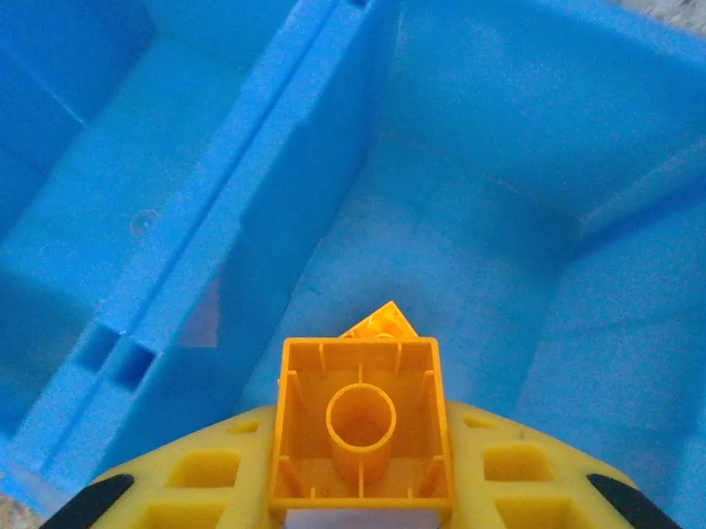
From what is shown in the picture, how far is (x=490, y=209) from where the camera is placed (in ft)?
0.789

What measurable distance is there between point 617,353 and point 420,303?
0.308 feet

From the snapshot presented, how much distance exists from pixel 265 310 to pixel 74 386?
0.087m

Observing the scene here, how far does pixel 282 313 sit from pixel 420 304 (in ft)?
0.235

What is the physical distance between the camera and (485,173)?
0.242 m

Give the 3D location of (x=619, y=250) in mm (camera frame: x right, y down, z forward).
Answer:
(118, -6, 190)

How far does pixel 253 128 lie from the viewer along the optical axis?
12.8 cm

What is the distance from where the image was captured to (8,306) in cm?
21.8

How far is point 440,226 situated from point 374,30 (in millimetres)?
112

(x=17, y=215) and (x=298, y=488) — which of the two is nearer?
(x=298, y=488)

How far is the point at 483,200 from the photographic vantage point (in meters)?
0.242

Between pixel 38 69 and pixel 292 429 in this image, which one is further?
pixel 38 69

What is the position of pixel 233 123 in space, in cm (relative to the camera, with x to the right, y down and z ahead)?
(-3.6, -4.2, 12.8)

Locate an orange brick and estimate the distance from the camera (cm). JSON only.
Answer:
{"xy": [361, 424], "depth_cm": 9.1}

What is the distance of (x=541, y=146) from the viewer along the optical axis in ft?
0.670

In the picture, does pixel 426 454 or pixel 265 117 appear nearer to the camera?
pixel 426 454

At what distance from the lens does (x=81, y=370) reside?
0.108 m

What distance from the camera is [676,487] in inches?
4.22
